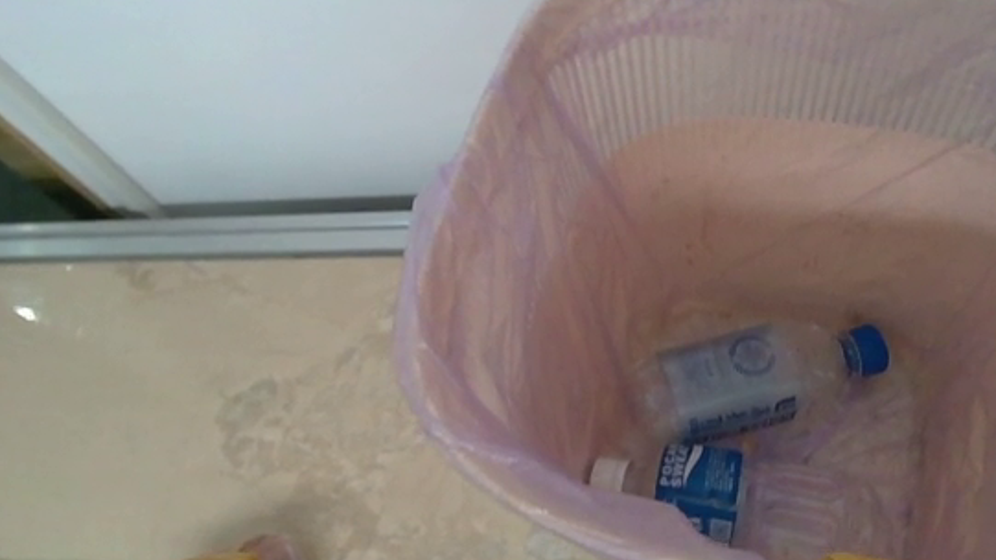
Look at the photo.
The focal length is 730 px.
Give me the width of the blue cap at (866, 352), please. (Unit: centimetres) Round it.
Roughly 3 cm.
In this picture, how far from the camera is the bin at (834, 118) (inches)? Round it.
Approximately 14 in.
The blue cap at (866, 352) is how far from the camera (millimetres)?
It's about 461 mm away.
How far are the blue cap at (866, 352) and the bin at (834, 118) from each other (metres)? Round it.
Roughly 0.18 m in a straight line.
